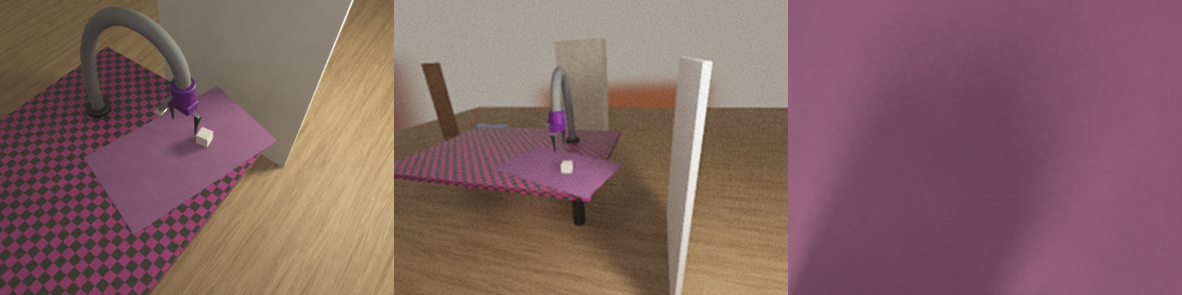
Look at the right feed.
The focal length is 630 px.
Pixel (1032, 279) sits 19.5 cm from the camera.
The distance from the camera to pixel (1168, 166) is 18.3 cm.
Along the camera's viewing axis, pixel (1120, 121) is 18.3 cm out.
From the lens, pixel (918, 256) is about 19.8 cm away.
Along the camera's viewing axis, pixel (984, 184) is 19.1 cm out.
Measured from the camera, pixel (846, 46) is 18.9 cm away.
